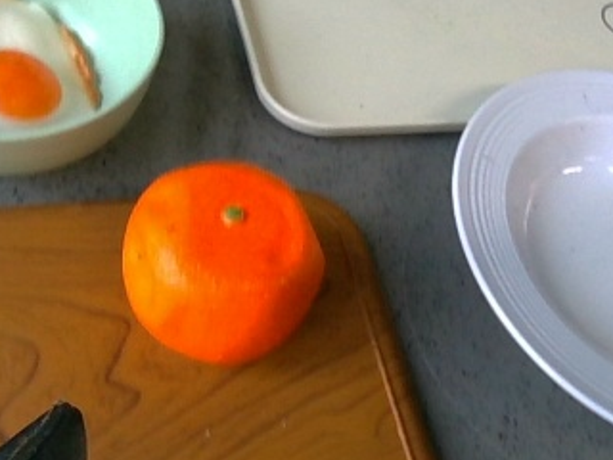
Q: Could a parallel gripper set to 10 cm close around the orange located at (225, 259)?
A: yep
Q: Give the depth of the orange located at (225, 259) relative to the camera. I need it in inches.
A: 9.9 in
